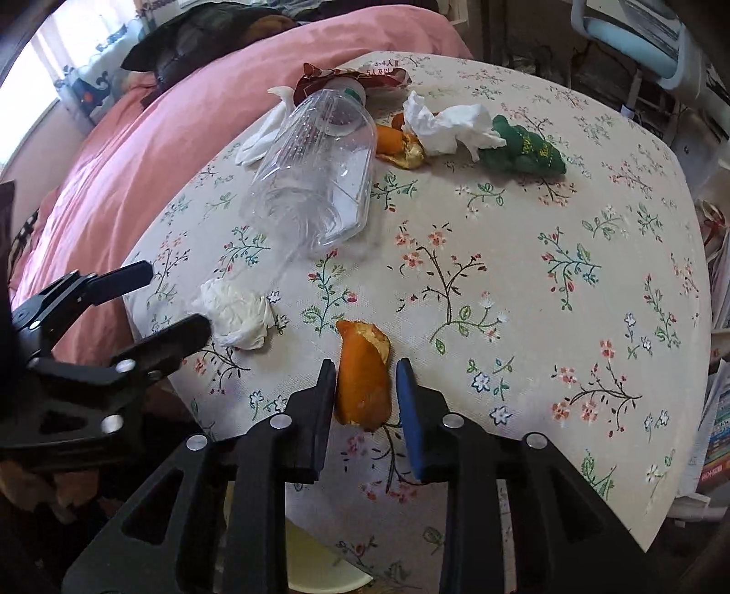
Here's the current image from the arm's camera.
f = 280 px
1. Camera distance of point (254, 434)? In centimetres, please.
7 centimetres
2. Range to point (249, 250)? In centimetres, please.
18 centimetres
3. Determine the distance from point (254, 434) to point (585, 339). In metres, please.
0.15 metres
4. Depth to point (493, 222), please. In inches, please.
6 inches
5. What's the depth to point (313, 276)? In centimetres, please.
16 centimetres
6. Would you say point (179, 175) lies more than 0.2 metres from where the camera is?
yes
